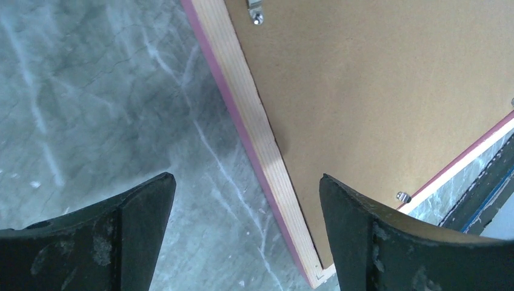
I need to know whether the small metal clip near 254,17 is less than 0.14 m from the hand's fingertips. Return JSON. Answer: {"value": true}
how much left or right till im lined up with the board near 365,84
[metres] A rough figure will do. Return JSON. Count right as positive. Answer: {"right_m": 0.09}
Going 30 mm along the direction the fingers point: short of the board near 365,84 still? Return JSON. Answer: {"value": true}
